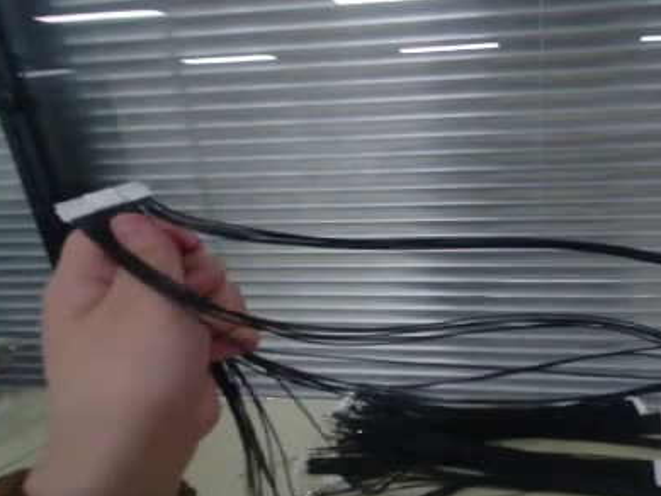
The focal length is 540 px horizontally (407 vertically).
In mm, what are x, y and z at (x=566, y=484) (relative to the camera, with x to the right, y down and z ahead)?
(184, 252, 379)

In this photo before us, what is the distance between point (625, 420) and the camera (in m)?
0.458

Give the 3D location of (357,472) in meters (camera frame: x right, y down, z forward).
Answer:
(0.023, 0.262, 0.459)

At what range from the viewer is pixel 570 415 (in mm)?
485

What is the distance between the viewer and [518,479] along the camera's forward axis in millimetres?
397

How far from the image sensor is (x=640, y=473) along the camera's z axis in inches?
14.62

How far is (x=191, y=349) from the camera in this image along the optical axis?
7.76 inches

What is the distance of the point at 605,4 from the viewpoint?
1.515ft

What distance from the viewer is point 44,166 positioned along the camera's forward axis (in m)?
0.673

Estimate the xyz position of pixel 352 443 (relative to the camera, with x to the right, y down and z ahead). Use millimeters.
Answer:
(21, 246, 500)

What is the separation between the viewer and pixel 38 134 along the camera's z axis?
0.667 meters

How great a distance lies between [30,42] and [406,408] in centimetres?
61.9

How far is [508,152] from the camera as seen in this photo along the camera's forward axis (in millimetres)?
567
